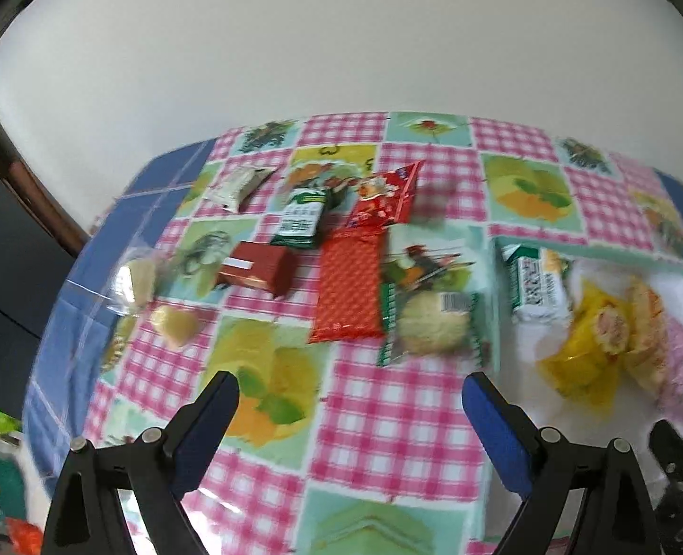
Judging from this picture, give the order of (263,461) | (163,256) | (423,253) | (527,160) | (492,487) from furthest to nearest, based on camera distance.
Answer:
(163,256) → (527,160) → (423,253) → (263,461) → (492,487)

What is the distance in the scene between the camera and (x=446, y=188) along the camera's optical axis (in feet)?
0.965

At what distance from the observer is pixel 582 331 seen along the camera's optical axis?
0.491 feet

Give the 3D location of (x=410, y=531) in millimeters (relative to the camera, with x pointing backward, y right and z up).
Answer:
(-137, 46, -171)

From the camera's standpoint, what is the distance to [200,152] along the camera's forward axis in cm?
49.8

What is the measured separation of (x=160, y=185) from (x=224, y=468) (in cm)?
51.0

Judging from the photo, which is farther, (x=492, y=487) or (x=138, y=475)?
(x=492, y=487)

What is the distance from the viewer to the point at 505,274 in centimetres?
22.2

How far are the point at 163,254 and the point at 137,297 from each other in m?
0.083

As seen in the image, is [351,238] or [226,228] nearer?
[351,238]

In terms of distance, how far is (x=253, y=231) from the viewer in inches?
12.71

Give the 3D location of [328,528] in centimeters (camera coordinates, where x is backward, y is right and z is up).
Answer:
(-14.6, -1.0, -17.3)

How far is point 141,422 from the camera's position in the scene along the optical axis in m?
0.216

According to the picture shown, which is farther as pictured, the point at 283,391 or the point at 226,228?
the point at 226,228

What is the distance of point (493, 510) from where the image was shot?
0.130m

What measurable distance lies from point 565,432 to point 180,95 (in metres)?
0.743

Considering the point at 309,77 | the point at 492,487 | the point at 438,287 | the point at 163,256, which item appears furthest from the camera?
the point at 309,77

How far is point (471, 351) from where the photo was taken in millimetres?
200

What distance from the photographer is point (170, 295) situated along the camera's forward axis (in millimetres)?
298

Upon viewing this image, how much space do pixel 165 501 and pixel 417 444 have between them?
0.578ft

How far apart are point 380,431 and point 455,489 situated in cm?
7.2

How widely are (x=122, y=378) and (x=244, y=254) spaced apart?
0.210 metres

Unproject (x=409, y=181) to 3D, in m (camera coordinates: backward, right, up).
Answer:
(-0.252, 0.062, 0.089)
